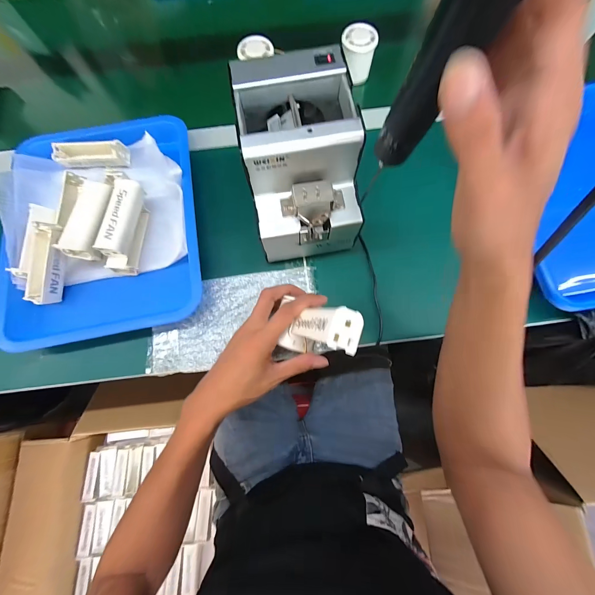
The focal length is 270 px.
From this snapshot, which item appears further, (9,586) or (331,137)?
(9,586)

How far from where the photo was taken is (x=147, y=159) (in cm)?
41.0

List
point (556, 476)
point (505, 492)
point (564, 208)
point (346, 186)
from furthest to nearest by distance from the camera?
point (564, 208) > point (556, 476) > point (346, 186) > point (505, 492)

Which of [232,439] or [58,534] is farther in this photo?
[58,534]

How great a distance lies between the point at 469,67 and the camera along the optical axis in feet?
0.392

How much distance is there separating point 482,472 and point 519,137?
27.9 cm

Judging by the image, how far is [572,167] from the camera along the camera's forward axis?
0.488m

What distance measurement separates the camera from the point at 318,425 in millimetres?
519

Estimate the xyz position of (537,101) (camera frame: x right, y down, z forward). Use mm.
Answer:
(124, -102, 137)

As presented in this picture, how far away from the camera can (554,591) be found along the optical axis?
0.183m

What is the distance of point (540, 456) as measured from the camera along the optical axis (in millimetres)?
380

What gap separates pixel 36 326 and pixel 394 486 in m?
0.586

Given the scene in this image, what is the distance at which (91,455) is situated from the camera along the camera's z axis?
0.654 meters

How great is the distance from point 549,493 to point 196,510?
2.199ft

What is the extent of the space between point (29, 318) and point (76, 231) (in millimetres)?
138

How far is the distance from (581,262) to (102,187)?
78.8 centimetres

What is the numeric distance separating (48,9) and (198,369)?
1.091 m

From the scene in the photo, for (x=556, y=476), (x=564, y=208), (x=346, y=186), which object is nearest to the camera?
(x=346, y=186)

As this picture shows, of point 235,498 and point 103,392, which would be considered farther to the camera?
point 103,392

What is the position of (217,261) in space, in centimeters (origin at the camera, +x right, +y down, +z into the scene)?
(-11.6, -5.2, 38.4)

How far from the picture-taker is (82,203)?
33.6 centimetres

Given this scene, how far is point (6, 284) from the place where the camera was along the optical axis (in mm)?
346

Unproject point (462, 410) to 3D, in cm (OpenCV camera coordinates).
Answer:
(16.2, 11.1, 25.9)
